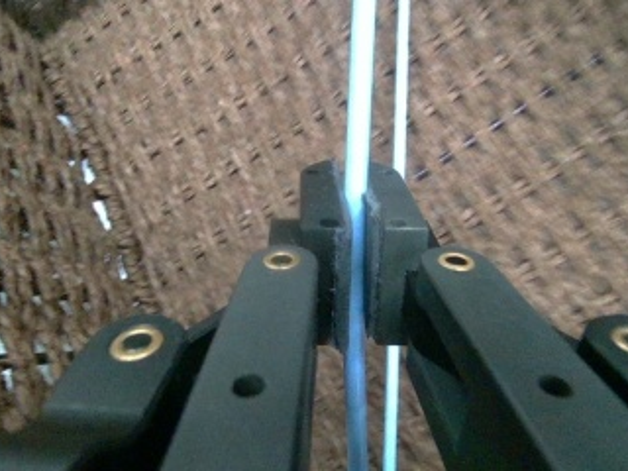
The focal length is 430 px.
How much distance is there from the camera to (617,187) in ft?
0.522

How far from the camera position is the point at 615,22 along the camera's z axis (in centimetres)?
17.1

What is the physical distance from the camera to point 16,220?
0.129 metres

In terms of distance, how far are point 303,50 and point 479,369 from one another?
0.556ft

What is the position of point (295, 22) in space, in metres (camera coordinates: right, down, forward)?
(-0.008, -0.097, 0.194)

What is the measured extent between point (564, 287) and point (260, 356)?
0.140 metres

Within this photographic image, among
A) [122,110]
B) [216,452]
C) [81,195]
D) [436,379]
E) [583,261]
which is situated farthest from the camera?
[122,110]

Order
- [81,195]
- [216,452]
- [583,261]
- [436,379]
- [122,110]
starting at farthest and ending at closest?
[122,110], [81,195], [583,261], [436,379], [216,452]

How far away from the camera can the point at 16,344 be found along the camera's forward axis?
4.15 inches

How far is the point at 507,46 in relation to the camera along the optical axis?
17.6 centimetres

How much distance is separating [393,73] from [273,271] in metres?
0.136

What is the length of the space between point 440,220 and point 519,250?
3.1 cm

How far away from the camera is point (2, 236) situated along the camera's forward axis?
120mm

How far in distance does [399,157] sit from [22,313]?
13.8cm

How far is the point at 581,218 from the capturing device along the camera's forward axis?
0.522 ft

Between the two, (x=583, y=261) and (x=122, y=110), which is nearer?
(x=583, y=261)

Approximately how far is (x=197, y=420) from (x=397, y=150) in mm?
146

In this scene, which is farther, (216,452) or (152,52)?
(152,52)

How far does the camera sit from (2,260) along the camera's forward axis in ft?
0.377

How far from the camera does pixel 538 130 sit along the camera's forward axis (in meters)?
0.168

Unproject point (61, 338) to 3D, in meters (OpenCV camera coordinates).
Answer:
(-0.072, 0.029, 0.121)

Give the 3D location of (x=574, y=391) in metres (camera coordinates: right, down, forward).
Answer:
(0.032, 0.019, 0.051)

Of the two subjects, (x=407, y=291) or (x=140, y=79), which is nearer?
(x=407, y=291)
